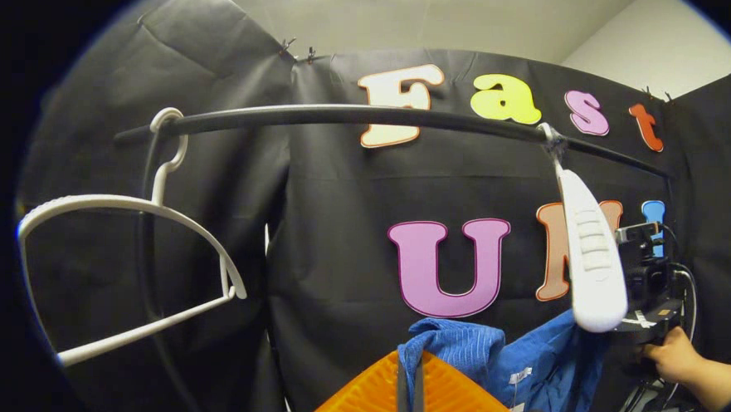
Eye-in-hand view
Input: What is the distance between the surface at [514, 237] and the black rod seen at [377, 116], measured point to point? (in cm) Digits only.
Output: 56
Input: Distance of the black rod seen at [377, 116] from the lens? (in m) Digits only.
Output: 0.19
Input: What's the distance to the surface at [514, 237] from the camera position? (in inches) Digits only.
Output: 23
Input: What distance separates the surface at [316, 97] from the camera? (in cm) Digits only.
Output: 76
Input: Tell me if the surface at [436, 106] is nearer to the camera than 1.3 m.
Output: yes
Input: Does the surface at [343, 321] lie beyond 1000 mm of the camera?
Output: no
